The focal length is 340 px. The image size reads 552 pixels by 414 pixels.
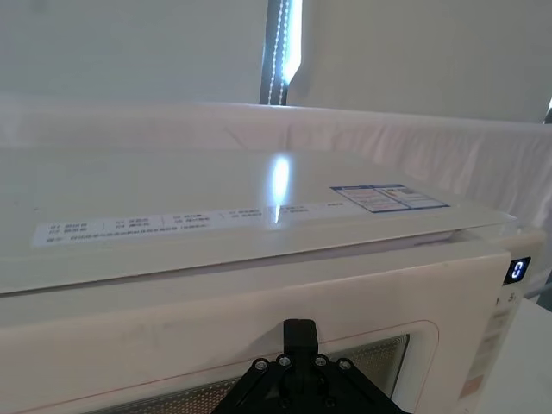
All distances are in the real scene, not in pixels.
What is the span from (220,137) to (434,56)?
73.6 centimetres

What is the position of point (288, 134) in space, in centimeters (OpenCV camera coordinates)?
(1.4, -11.1, 53.0)

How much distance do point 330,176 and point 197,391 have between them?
0.248 meters

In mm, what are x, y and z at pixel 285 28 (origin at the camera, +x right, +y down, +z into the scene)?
(14, -368, 699)

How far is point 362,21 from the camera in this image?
77.9 centimetres

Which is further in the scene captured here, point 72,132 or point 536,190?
point 536,190

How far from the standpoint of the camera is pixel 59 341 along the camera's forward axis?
0.146 meters

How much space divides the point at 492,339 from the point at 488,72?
3.397 feet

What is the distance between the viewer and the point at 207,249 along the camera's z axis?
186 mm

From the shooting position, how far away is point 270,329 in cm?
17.3

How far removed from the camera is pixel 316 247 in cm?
20.1

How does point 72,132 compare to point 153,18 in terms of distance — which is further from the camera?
point 153,18

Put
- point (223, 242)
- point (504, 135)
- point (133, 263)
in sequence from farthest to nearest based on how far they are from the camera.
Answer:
1. point (504, 135)
2. point (223, 242)
3. point (133, 263)

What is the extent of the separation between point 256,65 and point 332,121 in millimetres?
246

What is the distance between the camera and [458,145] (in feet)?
2.469

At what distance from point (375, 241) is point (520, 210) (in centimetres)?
101.6

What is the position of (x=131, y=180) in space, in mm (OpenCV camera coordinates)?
(-123, -22, 285)

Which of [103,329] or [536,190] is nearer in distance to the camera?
[103,329]

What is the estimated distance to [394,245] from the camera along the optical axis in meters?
0.223

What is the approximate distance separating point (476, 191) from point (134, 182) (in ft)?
2.743

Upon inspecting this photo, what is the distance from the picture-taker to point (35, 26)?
51.8 cm

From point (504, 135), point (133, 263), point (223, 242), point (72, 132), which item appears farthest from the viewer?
point (504, 135)

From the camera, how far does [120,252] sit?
0.584 ft
